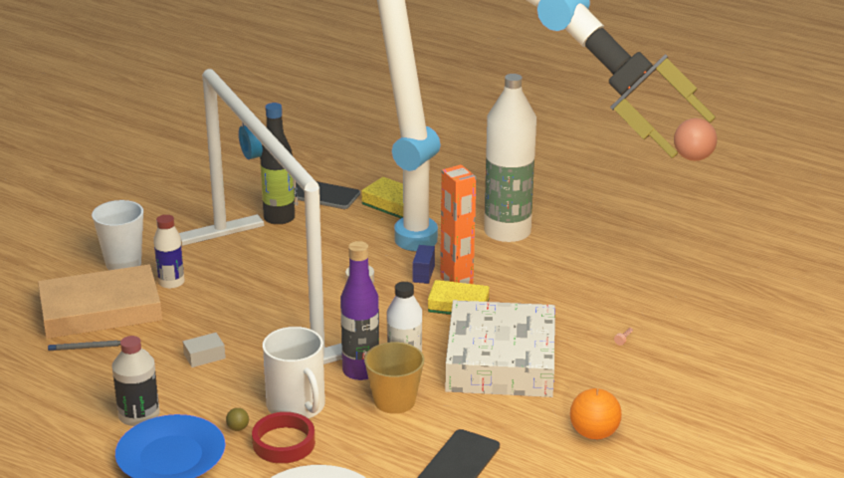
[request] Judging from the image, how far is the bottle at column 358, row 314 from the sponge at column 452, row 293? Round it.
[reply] 0.3 m.
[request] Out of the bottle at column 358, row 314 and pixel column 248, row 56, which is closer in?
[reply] The bottle at column 358, row 314.
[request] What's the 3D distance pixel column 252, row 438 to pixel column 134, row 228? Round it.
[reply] 0.6 m.
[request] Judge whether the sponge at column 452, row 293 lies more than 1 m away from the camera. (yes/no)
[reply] Yes.
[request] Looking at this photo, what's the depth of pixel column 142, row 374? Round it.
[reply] 2.2 m.
